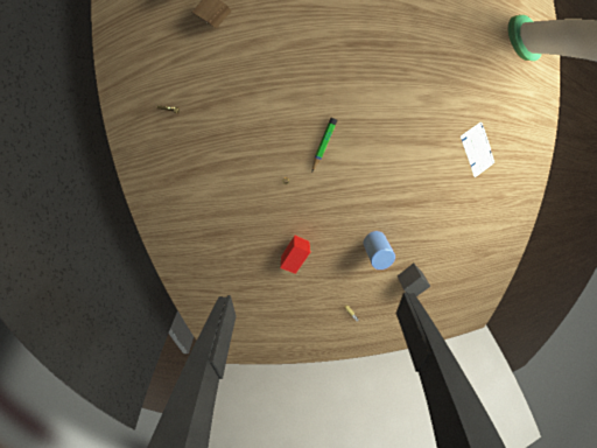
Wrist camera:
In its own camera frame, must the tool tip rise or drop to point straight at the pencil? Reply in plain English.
To line up on the pencil, the camera view shows the gripper should go up.
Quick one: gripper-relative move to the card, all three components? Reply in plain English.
The gripper-frame move from the fingertips to the card is 29.9 cm right, 4.3 cm up and 27.2 cm forward.
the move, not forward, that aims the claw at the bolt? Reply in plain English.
To aim the arm at the bolt, jog it 19.6 cm left and 9.3 cm up.
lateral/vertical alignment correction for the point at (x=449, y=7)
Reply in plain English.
To center the point at (x=449, y=7) on the tool axis, the gripper moves 21.9 cm right and 27.2 cm up.
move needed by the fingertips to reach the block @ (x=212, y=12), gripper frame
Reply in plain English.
In the tool frame, the block @ (x=212, y=12) is offset from the fingertips by 11.6 cm left, 21.8 cm up and 23.3 cm forward.
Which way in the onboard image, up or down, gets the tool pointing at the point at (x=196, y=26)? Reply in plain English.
To point straight at the point at (x=196, y=26), the robot's hand shifts in its camera picture up.
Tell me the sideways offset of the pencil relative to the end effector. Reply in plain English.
The side-to-side move that centers the gripper on the pencil is 2.7 cm right.
